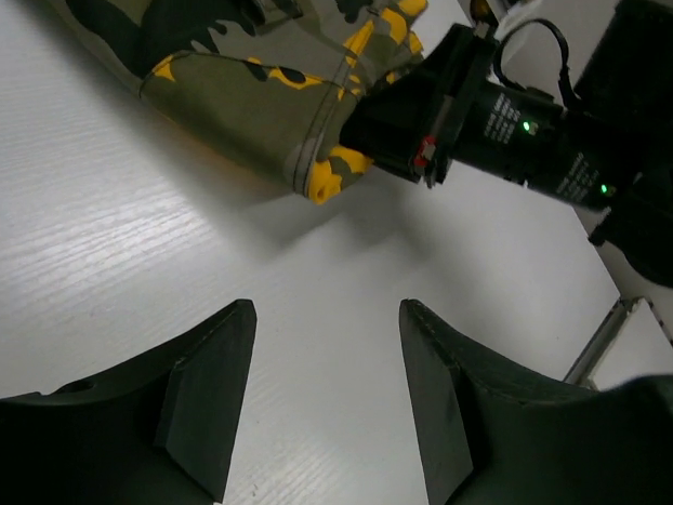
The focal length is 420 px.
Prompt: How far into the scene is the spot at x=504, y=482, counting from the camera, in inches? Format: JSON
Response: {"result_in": 2.4}

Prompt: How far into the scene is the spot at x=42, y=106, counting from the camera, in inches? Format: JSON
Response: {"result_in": 9.7}

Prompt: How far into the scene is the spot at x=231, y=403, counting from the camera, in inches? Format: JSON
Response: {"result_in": 4.6}

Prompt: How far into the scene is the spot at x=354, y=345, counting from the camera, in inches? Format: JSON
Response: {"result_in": 12.2}

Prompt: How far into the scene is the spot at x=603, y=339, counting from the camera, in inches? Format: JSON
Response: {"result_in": 19.0}

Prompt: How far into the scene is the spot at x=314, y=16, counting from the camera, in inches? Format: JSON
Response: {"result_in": 12.9}

